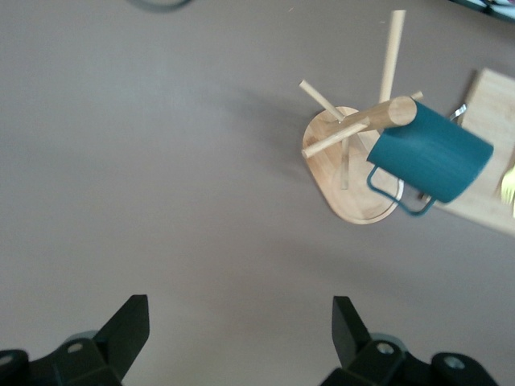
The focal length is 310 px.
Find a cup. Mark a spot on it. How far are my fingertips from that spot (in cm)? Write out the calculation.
Where the fingertips would meet: pixel (240, 314), depth ≈ 16.4 cm
Cup: pixel (431, 153), depth ≈ 29.0 cm
Forward = object depth - fingertip depth = 29.0 - 16.4 = 12.6 cm
Right of the fingertips ≈ 17.1 cm
Down from the fingertips ≈ -10.3 cm
Distance = √(forward² + right² + down²) = √(12.6² + 17.1² + (-10.3)²) = 23.6 cm
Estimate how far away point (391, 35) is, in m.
0.272
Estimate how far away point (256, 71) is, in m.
0.536
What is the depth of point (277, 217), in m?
0.573
